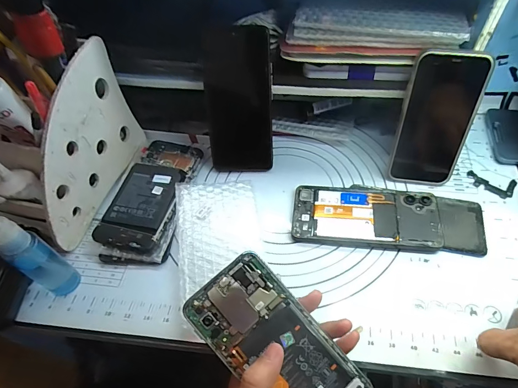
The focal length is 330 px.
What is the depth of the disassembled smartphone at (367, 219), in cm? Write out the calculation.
Edge pixels: (293, 212), (441, 222)
Actual span parallel to the image plane ≈ 17.1 cm
Span in the image = sqrt((441 - 293)^2 + (222 - 212)^2) = 148 px
Distance from the camera = focal length * actual span / span in the image = 330 * 17.1 / 148 = 38.1 cm
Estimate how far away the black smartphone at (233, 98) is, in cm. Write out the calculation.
Edge pixels: (236, 25), (238, 171)
Actual span parallel to the image plane ≈ 17.0 cm
Span in the image = sqrt((238 - 236)^2 + (171 - 25)^2) = 146 px
Distance from the camera = focal length * actual span / span in the image = 330 * 17.0 / 146 = 38.4 cm
